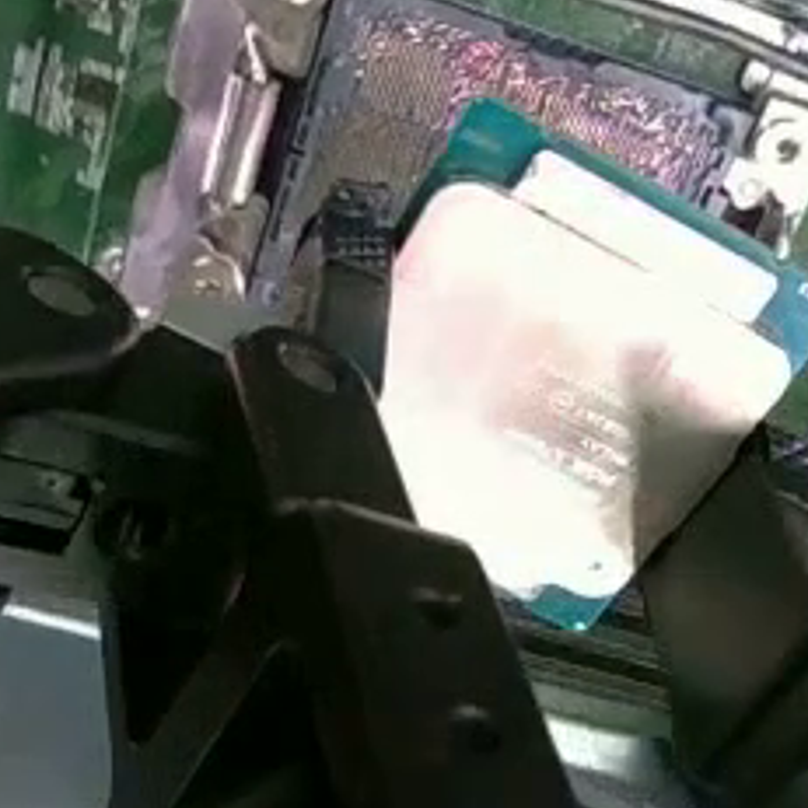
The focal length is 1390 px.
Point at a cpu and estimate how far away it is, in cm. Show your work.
Location: (564, 404)
Endpoints: (392, 263), (718, 474)
Apparent span = sqrt((718 - 392)^2 + (474 - 263)^2) = 388 px
Physical span ≈ 4.3 cm
Distance from the camera = focal length * physical span / apparent span = 1390 * 4.3 / 388 = 15.4 cm
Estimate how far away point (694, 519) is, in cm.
15.5
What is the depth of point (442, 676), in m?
0.080
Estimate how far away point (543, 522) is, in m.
0.156
